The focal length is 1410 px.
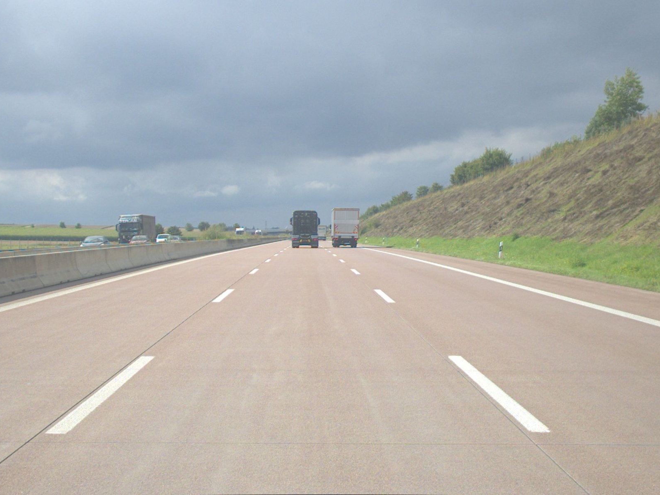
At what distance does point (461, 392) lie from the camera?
13.2 meters

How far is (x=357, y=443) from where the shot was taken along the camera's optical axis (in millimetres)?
9943

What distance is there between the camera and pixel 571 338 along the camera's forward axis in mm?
19639

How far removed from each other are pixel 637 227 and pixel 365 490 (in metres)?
58.5

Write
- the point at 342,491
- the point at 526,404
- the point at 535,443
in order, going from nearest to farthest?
the point at 342,491 < the point at 535,443 < the point at 526,404

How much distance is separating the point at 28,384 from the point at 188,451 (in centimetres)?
427

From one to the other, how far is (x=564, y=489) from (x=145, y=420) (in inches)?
157

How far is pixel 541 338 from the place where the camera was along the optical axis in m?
19.4

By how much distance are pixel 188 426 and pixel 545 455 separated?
2.79 metres

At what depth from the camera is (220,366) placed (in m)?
15.2

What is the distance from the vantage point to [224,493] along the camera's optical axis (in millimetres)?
8105

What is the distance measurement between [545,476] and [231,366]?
6983 mm

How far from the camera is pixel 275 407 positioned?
11.8m

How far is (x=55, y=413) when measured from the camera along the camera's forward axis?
11.3 metres

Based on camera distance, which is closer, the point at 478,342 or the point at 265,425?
the point at 265,425

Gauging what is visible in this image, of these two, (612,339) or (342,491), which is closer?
(342,491)

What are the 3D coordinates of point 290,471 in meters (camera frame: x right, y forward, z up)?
(-0.25, 8.76, -1.38)

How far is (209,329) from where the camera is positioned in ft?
67.8

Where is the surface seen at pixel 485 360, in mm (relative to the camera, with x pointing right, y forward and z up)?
(1784, 16247, -1290)

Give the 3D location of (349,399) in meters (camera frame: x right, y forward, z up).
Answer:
(0.17, 12.52, -1.33)

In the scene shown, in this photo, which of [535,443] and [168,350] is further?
[168,350]

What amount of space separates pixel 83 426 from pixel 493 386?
4478 mm

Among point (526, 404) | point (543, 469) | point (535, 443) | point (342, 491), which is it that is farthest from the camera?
point (526, 404)
